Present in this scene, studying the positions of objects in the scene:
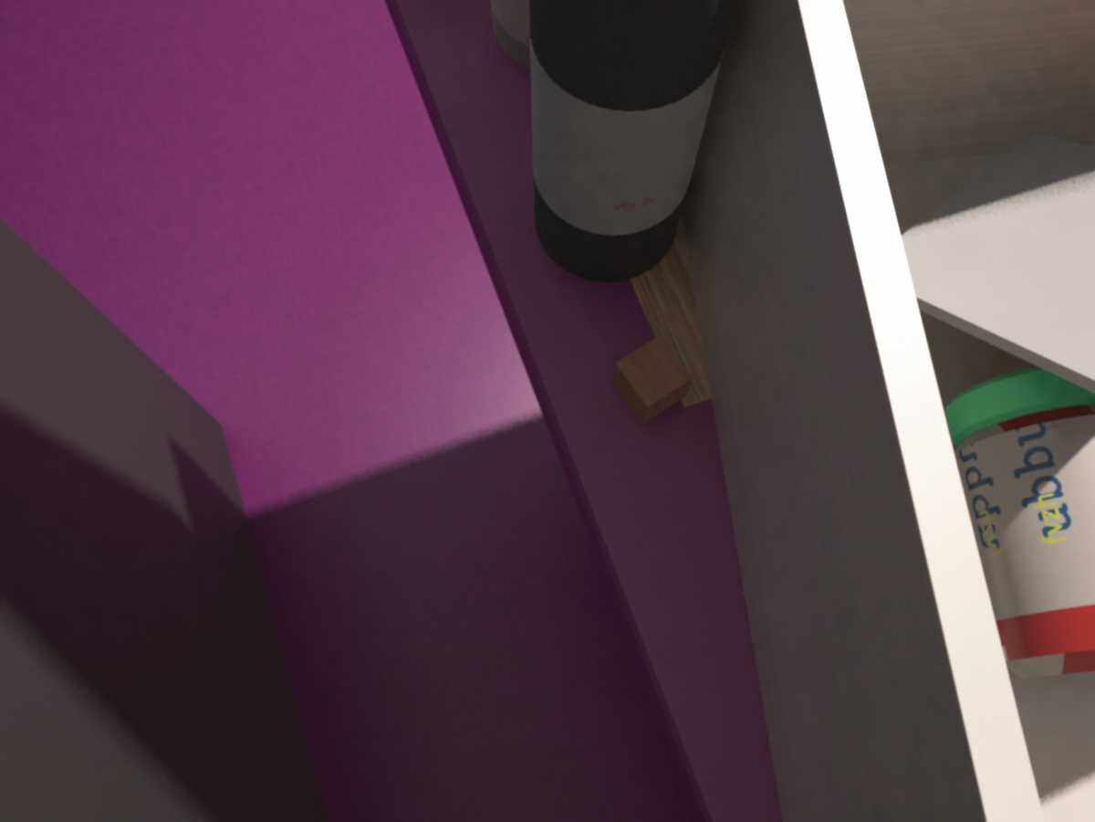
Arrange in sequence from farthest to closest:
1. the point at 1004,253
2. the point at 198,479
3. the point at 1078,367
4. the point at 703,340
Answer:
1. the point at 198,479
2. the point at 703,340
3. the point at 1004,253
4. the point at 1078,367

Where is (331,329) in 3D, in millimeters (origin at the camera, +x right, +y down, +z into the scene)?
(-268, -102, 1199)

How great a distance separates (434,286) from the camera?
121.7 cm

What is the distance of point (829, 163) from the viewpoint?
0.221 meters

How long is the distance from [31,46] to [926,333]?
136.6cm

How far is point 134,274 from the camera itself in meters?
1.223

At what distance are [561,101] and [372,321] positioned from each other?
935 mm

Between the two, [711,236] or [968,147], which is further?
[968,147]

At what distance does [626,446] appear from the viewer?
1.224 ft

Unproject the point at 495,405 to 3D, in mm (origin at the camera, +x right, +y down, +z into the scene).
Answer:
(-64, -6, 1168)

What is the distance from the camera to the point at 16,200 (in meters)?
1.256

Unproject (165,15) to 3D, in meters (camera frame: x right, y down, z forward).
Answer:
(-0.534, -0.553, 1.348)

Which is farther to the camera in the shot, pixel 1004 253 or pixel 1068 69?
pixel 1068 69

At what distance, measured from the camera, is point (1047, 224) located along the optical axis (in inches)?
12.64

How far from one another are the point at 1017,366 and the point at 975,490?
81 millimetres

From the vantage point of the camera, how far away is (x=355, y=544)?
1.115 metres

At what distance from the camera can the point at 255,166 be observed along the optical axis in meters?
1.272

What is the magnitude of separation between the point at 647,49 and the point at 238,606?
2.718 ft

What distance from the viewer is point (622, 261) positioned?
1.240 ft

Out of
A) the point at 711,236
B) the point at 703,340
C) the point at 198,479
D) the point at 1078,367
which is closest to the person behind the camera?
the point at 1078,367

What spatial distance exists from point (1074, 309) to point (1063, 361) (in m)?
0.022

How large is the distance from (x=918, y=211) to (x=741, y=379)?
137mm

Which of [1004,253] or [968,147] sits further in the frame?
[968,147]
